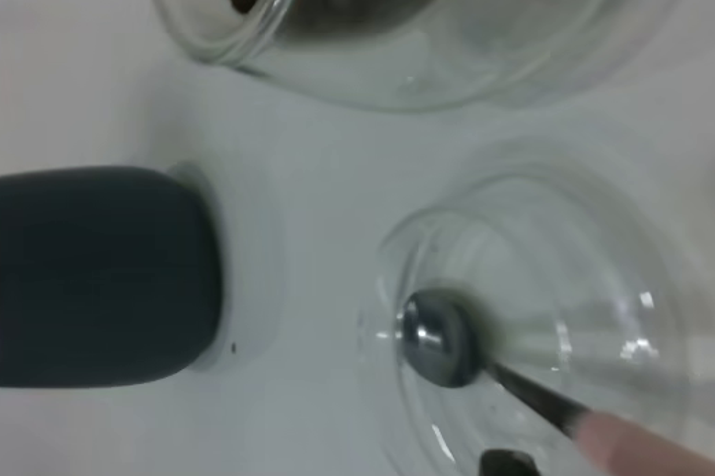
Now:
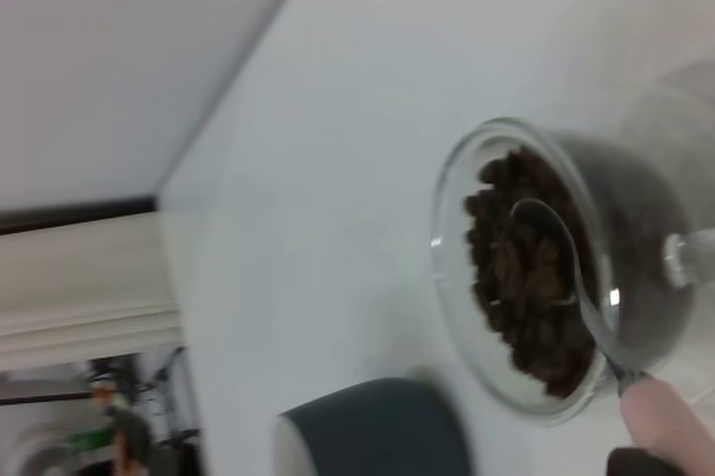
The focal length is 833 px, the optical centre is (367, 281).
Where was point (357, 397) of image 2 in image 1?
[83, 176]
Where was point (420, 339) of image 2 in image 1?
[185, 126]
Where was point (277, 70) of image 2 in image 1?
out of view
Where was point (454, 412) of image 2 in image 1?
[212, 216]
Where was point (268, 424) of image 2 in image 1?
hidden
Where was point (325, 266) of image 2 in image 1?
[94, 46]
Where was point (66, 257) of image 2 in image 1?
out of view
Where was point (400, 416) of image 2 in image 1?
[135, 206]
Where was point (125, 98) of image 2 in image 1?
out of view
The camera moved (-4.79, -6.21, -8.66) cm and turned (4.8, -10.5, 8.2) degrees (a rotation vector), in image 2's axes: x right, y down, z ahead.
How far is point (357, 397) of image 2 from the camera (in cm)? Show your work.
Match in image 1: (83, 176)
Lens distortion: small
With the camera's turn undone = (83, 176) rotated by (-4.8, 10.5, -8.2) degrees = (239, 278)
Shift in y = 278 - 397 = -119 px
Pixels from centre = 278 - 281 = -3 px
Depth = (focal length * move down - pixels from centre * move ahead) / shift = (833 * (-6.21) - (-3) * (-8.66)) / (-119) = (-5172.93 - 25.98) / (-119) = -5198.91 / (-119) = 43.7 cm
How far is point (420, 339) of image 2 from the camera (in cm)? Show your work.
Match in image 1: (185, 126)
Lens distortion: small
With the camera's turn undone = (185, 126) rotated by (-4.8, 10.5, -8.2) degrees = (327, 216)
Shift in y = 216 - 339 = -123 px
Pixels from centre = 216 - 281 = -65 px
Depth = (focal length * move down - pixels from centre * move ahead) / shift = (833 * (-6.21) - (-65) * (-8.66)) / (-123) = (-5172.93 - 562.9) / (-123) = -5735.83 / (-123) = 46.6 cm
